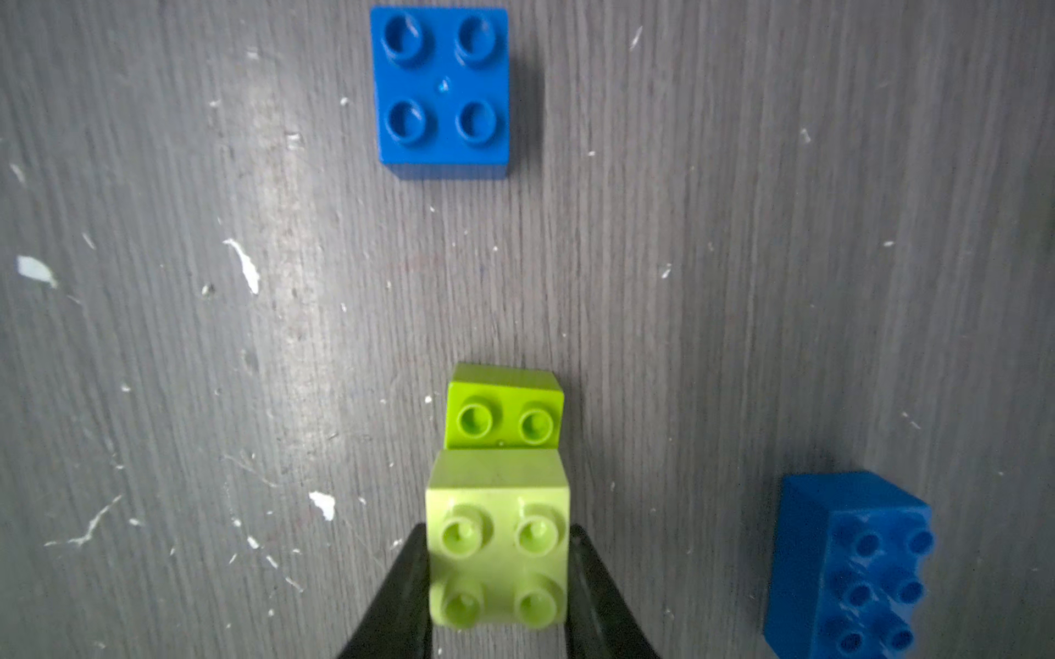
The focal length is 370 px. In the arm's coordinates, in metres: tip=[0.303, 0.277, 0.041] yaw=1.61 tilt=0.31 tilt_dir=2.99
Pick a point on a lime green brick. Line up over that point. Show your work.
Lime green brick: pixel (501, 410)
Where the gripper would land: (513, 542)
Gap right in the image ~ -0.003 m
Gap up in the image ~ 0.030 m
Image right, in the arm's axes = (cos(yaw), sin(yaw)) = (cos(1.61), sin(1.61)) = (-0.039, 0.999)
Image up, in the arm's axes = (-sin(yaw), cos(yaw)) = (-0.999, -0.039)
Move = gap right * image right + gap up * image up = -0.003 * (-0.039, 0.999) + 0.030 * (-0.999, -0.039) = (-0.030, -0.004) m
Goal = tip + move = (0.303, 0.277) + (-0.030, -0.004) = (0.273, 0.273) m
Distance to move = sqrt((-0.030)**2 + (-0.004)**2) = 0.030 m
Lined up before the move (within 0.02 m)? 0.030 >= 0.02, so no
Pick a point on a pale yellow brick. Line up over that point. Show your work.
Pale yellow brick: pixel (495, 484)
Where the gripper would land: (513, 542)
Gap right in the image ~ -0.005 m
Gap up in the image ~ 0.021 m
Image right, in the arm's axes = (cos(yaw), sin(yaw)) = (cos(1.61), sin(1.61)) = (-0.039, 0.999)
Image up, in the arm's axes = (-sin(yaw), cos(yaw)) = (-0.999, -0.039)
Move = gap right * image right + gap up * image up = -0.005 * (-0.039, 0.999) + 0.021 * (-0.999, -0.039) = (-0.021, -0.006) m
Goal = tip + move = (0.303, 0.277) + (-0.021, -0.006) = (0.282, 0.271) m
Distance to move = sqrt((-0.021)**2 + (-0.006)**2) = 0.022 m
Lined up before the move (within 0.02 m)? 0.022 >= 0.02, so no
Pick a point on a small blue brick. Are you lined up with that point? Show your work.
Small blue brick: pixel (443, 86)
Where the gripper would land: (513, 542)
Gap right in the image ~ -0.017 m
Gap up in the image ~ 0.104 m
Image right, in the arm's axes = (cos(yaw), sin(yaw)) = (cos(1.61), sin(1.61)) = (-0.039, 0.999)
Image up, in the arm's axes = (-sin(yaw), cos(yaw)) = (-0.999, -0.039)
Move = gap right * image right + gap up * image up = -0.017 * (-0.039, 0.999) + 0.104 * (-0.999, -0.039) = (-0.103, -0.021) m
Goal = tip + move = (0.303, 0.277) + (-0.103, -0.021) = (0.200, 0.256) m
Distance to move = sqrt((-0.103)**2 + (-0.021)**2) = 0.105 m
Lined up (within 0.02 m)? 0.105 >= 0.02, so no
